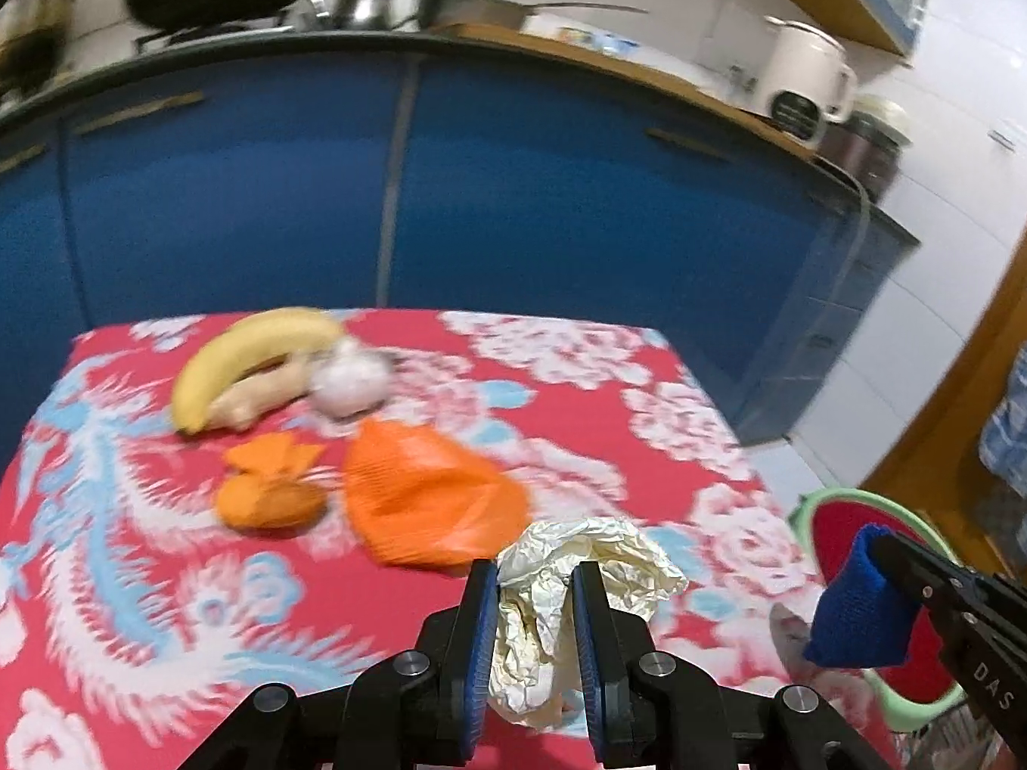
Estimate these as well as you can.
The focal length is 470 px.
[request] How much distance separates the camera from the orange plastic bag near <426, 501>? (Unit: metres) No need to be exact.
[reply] 0.22 m.
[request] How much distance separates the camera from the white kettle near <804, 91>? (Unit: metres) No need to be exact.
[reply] 0.58 m.
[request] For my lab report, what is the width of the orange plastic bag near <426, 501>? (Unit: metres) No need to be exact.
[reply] 0.06 m.
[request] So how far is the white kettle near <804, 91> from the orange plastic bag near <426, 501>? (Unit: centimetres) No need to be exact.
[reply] 97 cm.
